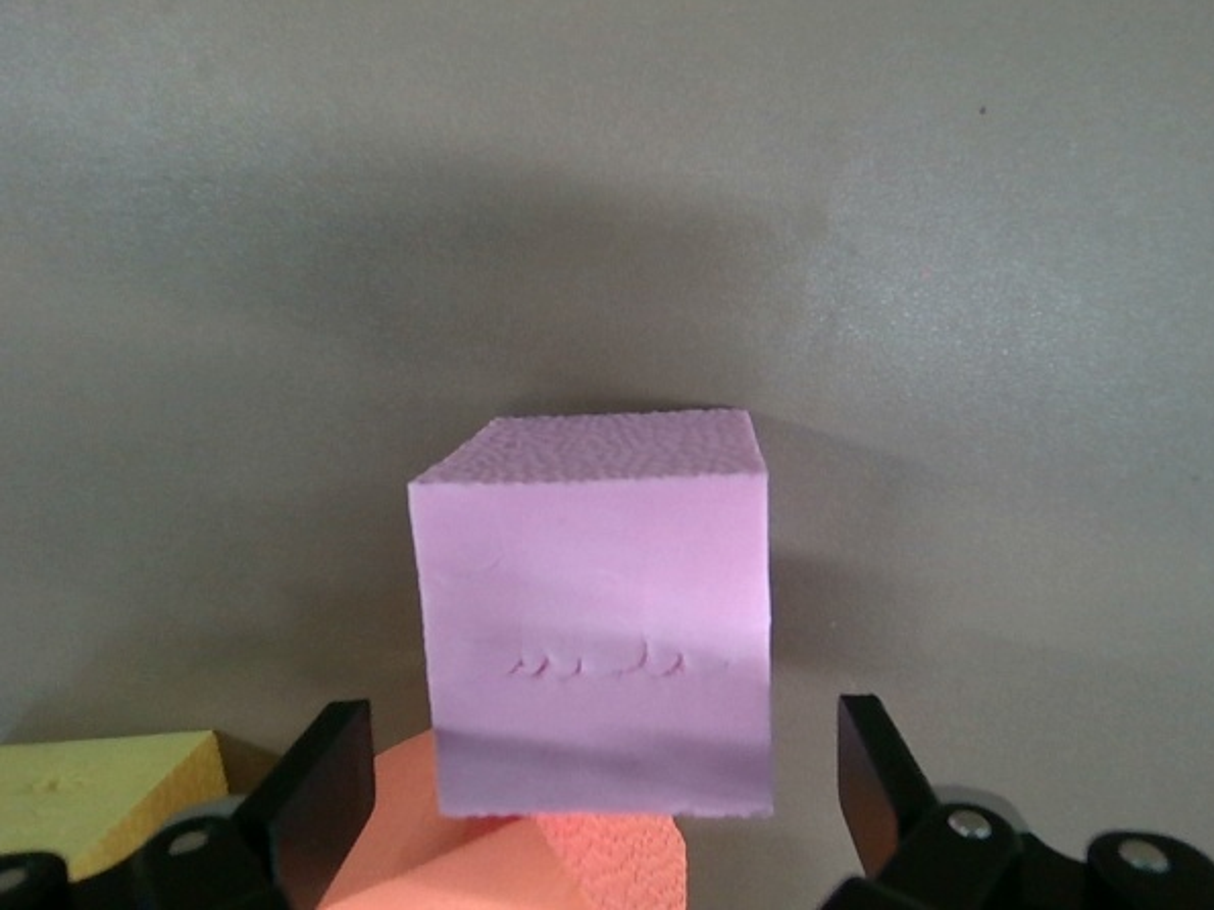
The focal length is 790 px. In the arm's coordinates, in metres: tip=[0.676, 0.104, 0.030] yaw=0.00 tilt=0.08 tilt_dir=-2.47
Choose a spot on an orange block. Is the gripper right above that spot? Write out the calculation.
Orange block: at (513, 849)
Where the gripper would land: (606, 710)
Gap right in the picture: about -0.014 m
Gap up in the picture: about -0.014 m
Picture right, in the arm's axes = (cos(yaw), sin(yaw)) = (cos(0.00), sin(0.00)) = (1.000, 0.000)
Picture up, in the arm's axes = (-sin(yaw), cos(yaw)) = (0.000, 1.000)
Move = gap right * picture right + gap up * picture up = -0.014 * (1.000, 0.000) + (-0.014) * (0.000, 1.000) = (-0.014, -0.014) m
Goal = tip + move = (0.676, 0.104) + (-0.014, -0.014) = (0.662, 0.090) m
Distance to move = sqrt((-0.014)^2 + (-0.014)^2) = 0.01980 m
Lined up (within 0.02 m)? 0.01980 < 0.02, so yes
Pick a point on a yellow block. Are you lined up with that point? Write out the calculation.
Yellow block: at (103, 788)
Where the gripper would land: (606, 710)
Gap right in the picture: about -0.124 m
Gap up in the picture: about -0.030 m
Picture right, in the arm's axes = (cos(yaw), sin(yaw)) = (cos(0.00), sin(0.00)) = (1.000, 0.000)
Picture up, in the arm's axes = (-sin(yaw), cos(yaw)) = (0.000, 1.000)
Move = gap right * picture right + gap up * picture up = -0.124 * (1.000, 0.000) + (-0.030) * (0.000, 1.000) = (-0.124, -0.030) m
Goal = tip + move = (0.676, 0.104) + (-0.124, -0.030) = (0.552, 0.074) m
Distance to move = sqrt((-0.124)^2 + (-0.030)^2) = 0.128 m
Lined up (within 0.02 m)? 0.128 >= 0.02, so no
